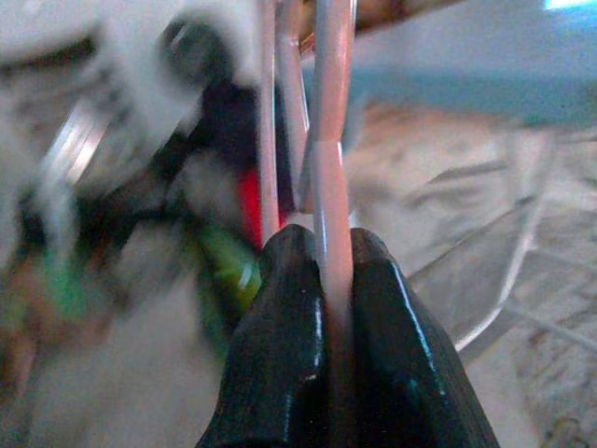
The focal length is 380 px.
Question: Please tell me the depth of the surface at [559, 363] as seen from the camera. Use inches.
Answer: About 33.5 in from the camera.

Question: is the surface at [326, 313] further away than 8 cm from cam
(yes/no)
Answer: No.

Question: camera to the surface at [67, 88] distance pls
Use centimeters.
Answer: Depth: 83.4 cm.

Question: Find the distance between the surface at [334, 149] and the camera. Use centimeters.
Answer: That's 7.7 cm.

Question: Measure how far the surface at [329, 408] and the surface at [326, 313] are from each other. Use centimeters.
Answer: Just about 1.5 cm.

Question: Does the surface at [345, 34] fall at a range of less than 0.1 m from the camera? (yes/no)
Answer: Yes.

